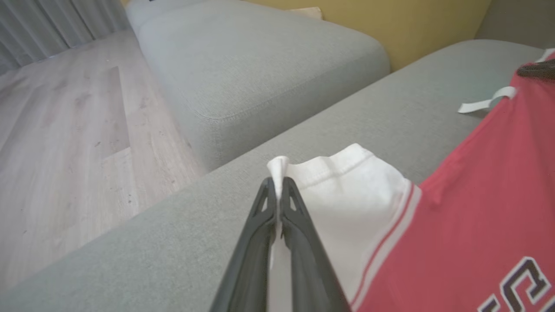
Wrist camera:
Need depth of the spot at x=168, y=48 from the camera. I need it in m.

About 0.688m from the camera.

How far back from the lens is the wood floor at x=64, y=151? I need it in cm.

The wood floor at x=64, y=151 sits about 99.9cm away.

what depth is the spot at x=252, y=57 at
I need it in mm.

520mm or so.

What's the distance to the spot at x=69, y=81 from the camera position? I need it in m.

Roughly 1.649m from the viewpoint.

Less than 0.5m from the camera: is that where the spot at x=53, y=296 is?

yes

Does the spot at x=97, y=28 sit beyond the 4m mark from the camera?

no

